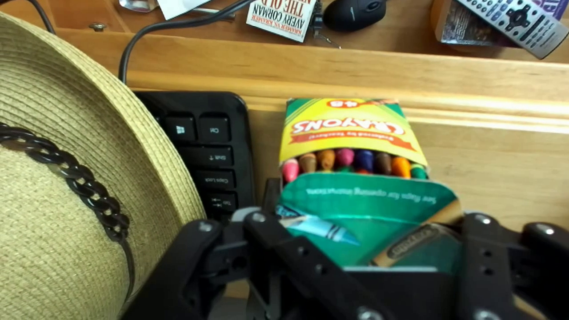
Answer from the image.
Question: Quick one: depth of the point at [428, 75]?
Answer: 26 centimetres

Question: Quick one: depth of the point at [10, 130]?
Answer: 20 centimetres

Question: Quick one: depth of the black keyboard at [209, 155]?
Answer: 23 centimetres

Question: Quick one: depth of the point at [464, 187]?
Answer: 25 centimetres

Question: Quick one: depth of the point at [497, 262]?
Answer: 9 centimetres

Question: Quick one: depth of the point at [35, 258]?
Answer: 18 centimetres

